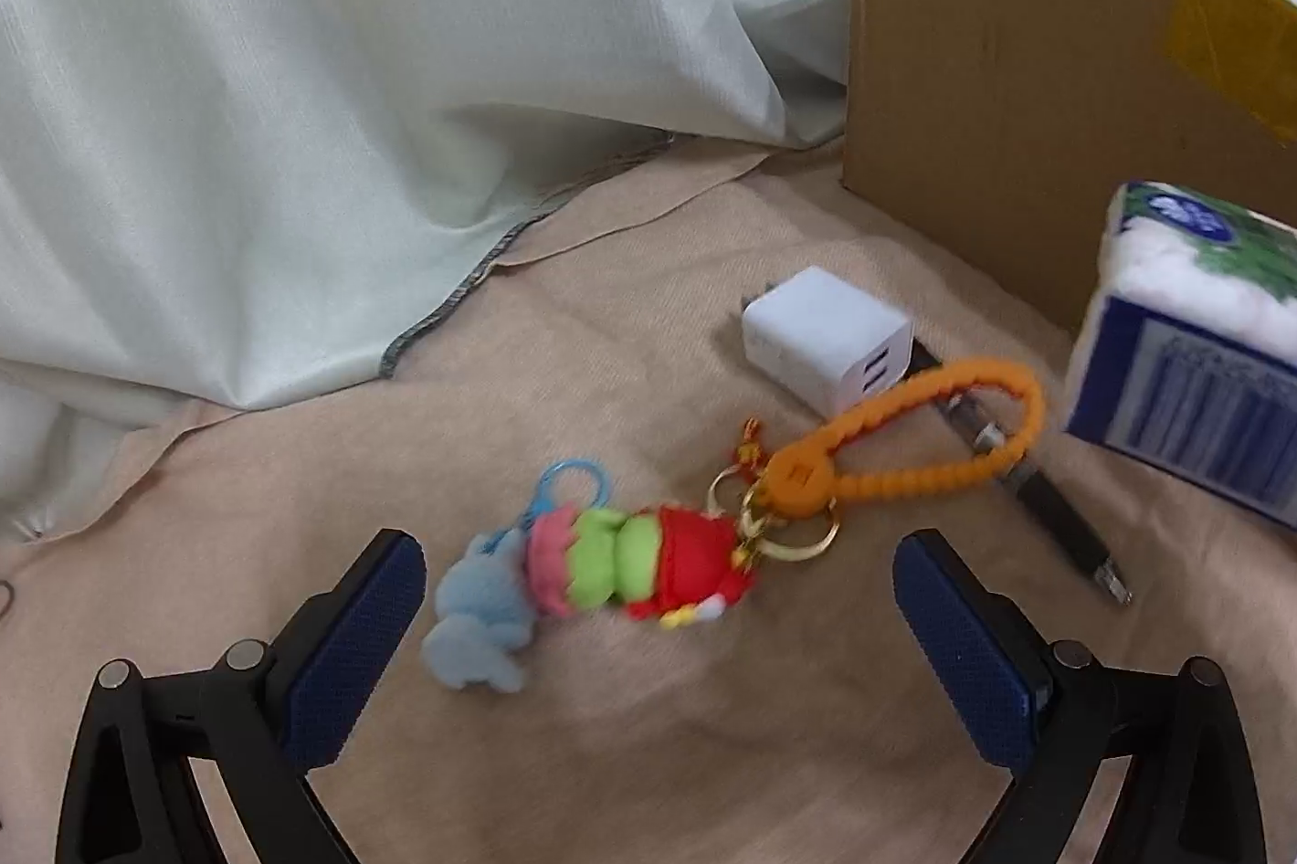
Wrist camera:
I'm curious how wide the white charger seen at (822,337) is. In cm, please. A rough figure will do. Close to 5 centimeters.
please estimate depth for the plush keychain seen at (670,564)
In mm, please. 137 millimeters, roughly.
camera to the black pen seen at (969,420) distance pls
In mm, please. Roughly 166 millimeters.
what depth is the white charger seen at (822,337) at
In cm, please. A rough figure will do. The white charger seen at (822,337) sits about 17 centimeters away.
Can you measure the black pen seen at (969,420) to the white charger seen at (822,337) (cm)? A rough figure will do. Approximately 6 centimeters.
